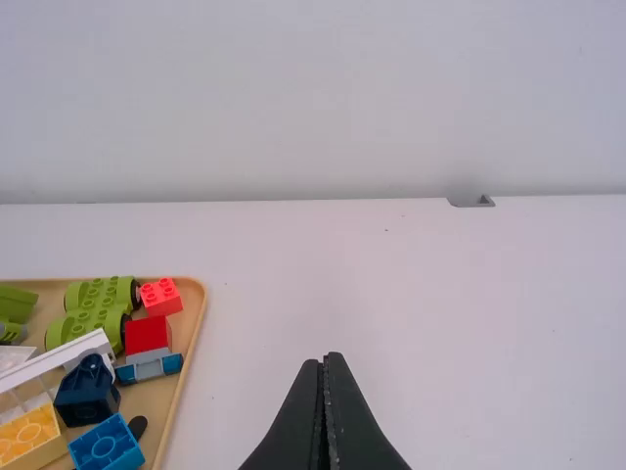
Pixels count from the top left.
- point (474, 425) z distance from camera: 0.277 meters.
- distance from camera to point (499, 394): 0.298 meters.
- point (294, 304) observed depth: 0.381 meters.
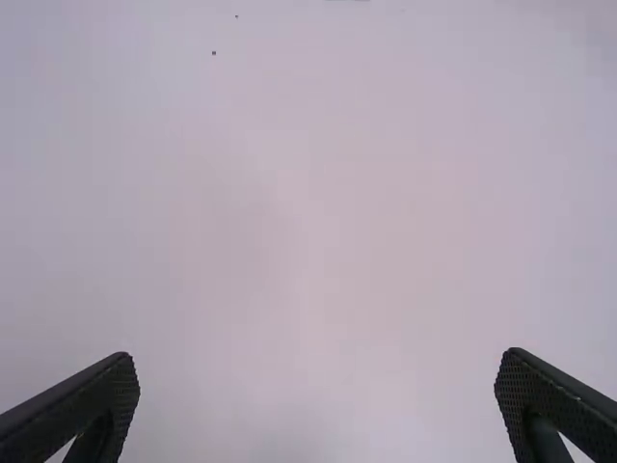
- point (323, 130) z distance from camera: 0.243 meters.
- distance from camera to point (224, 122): 0.220 meters.
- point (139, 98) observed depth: 0.208 meters.
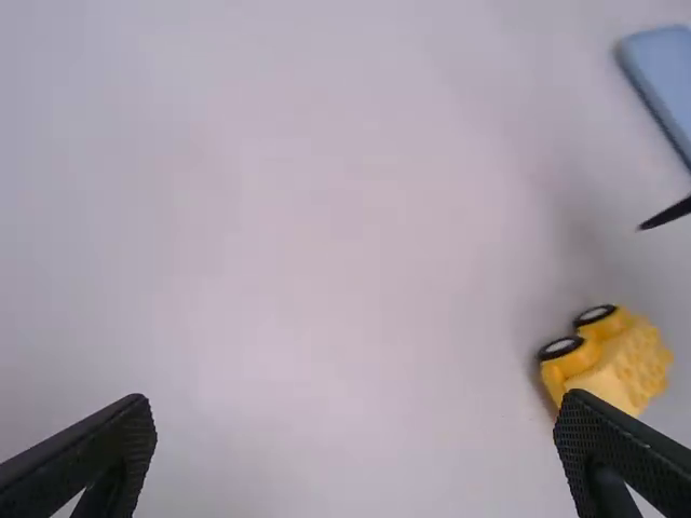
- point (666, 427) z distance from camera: 0.301 meters.
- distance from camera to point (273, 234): 0.209 meters.
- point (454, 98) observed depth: 0.316 meters.
